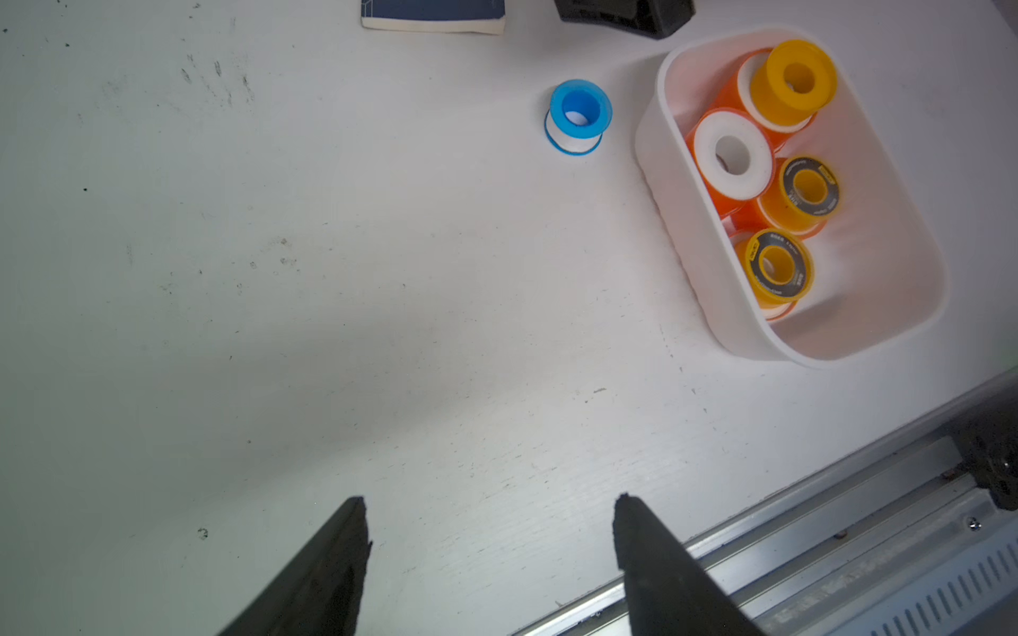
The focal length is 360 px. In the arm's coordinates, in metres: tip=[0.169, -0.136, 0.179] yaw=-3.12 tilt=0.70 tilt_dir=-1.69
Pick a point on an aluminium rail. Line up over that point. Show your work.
Aluminium rail: at (827, 523)
Where the gripper would land: (478, 442)
Error right in the image ~ 0.273 m
Error up in the image ~ -0.061 m
Image right, in the arm's axes = (cos(yaw), sin(yaw)) = (cos(-3.12), sin(-3.12)) = (-1.000, -0.022)
Image up, in the arm's axes = (-sin(yaw), cos(yaw)) = (0.022, -1.000)
Move = error right * image right + error up * image up = 0.273 * (-1.000, -0.022) + (-0.061) * (0.022, -1.000) = (-0.274, 0.055) m
Goal = tip + move = (0.169, -0.136) + (-0.274, 0.055) = (-0.105, -0.081) m
Length of the move = sqrt((-0.274)**2 + 0.055**2) = 0.279 m
Lined up already (within 0.02 m)? 0.279 >= 0.02, so no
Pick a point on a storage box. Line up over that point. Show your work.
Storage box: at (881, 263)
Where the gripper would land: (478, 442)
Error right in the image ~ 0.322 m
Error up in the image ~ 0.127 m
Image right, in the arm's axes = (cos(yaw), sin(yaw)) = (cos(-3.12), sin(-3.12)) = (-1.000, -0.022)
Image up, in the arm's axes = (-sin(yaw), cos(yaw)) = (0.022, -1.000)
Move = error right * image right + error up * image up = 0.322 * (-1.000, -0.022) + 0.127 * (0.022, -1.000) = (-0.319, -0.134) m
Goal = tip + move = (0.169, -0.136) + (-0.319, -0.134) = (-0.150, -0.270) m
Length of the move = sqrt((-0.319)**2 + (-0.134)**2) = 0.346 m
Lined up already (within 0.02 m)? 0.346 >= 0.02, so no
